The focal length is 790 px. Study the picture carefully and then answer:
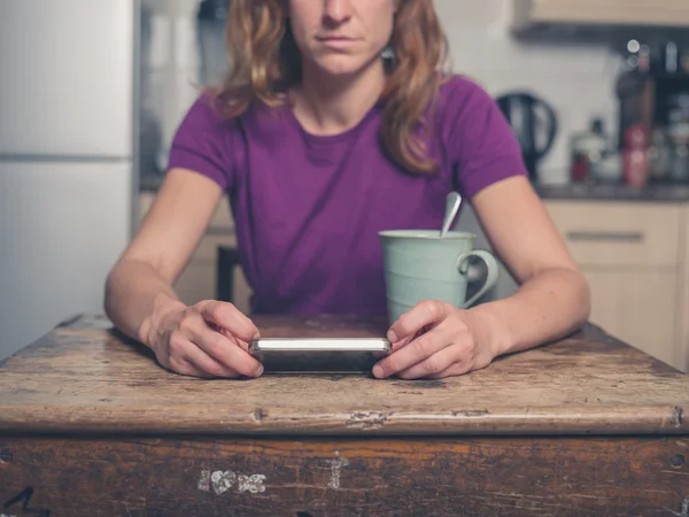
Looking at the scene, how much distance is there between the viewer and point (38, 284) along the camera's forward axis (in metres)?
2.25

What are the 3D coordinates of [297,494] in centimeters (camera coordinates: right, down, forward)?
(-4, 19, 62)

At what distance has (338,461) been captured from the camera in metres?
0.62

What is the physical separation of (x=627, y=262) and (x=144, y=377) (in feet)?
6.46

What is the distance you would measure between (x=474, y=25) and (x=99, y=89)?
1.40 meters

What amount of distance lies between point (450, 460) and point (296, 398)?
134mm

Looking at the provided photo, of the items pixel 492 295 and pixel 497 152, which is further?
pixel 492 295

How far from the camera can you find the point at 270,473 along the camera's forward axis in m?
0.62

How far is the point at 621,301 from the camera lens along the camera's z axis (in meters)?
2.42

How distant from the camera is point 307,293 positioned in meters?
1.34

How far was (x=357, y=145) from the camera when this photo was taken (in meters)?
1.33

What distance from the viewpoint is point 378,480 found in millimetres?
622

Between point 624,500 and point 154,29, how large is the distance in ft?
8.35

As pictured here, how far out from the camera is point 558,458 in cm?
63

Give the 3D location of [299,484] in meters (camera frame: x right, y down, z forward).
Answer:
(-0.04, 0.18, 0.62)

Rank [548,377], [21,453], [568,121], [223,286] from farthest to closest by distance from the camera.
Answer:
[568,121], [223,286], [548,377], [21,453]

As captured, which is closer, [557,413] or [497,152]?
[557,413]

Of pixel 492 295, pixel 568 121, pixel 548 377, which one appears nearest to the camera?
pixel 548 377

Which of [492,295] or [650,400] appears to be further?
[492,295]

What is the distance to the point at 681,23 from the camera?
263cm

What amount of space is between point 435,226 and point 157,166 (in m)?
1.44

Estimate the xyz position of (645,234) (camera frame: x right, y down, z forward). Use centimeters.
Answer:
(91, -7, 239)

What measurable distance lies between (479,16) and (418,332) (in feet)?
7.77
